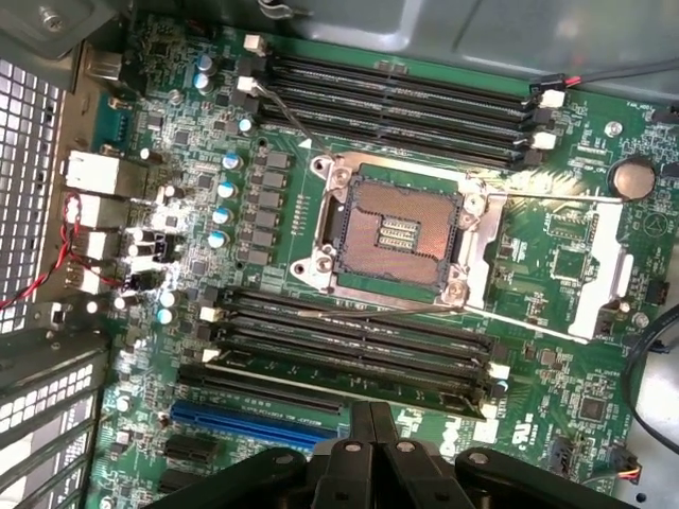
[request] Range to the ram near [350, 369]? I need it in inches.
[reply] 8.8 in.
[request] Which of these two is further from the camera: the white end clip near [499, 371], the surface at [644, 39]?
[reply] The white end clip near [499, 371].
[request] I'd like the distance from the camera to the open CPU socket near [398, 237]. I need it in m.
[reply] 0.221 m.
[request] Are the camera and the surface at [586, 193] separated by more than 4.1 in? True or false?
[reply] True.
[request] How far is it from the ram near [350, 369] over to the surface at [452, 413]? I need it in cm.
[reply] 5.7 cm.
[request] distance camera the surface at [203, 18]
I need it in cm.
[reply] 21.5 cm.
